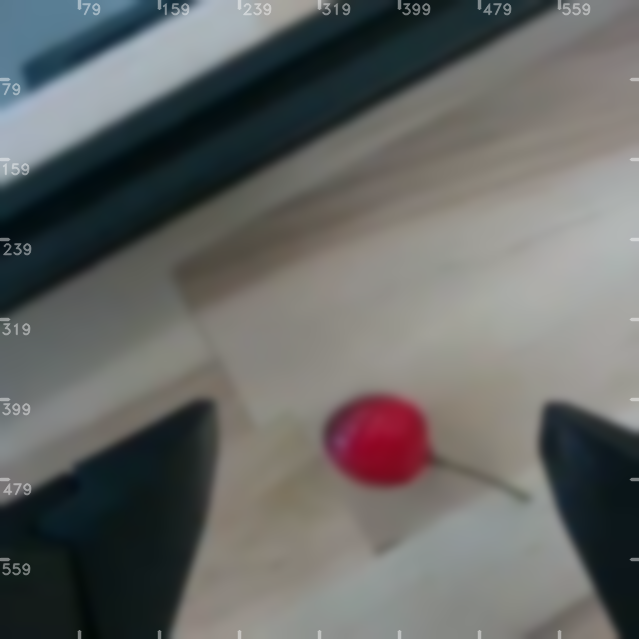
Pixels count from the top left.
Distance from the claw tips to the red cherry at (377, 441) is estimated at 16 mm.
